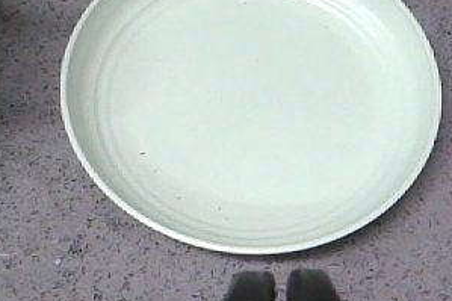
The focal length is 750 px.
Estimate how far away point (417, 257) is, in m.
0.381
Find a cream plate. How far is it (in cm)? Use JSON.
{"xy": [250, 86], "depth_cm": 41.3}
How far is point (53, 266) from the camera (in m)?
0.362
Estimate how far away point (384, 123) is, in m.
0.402
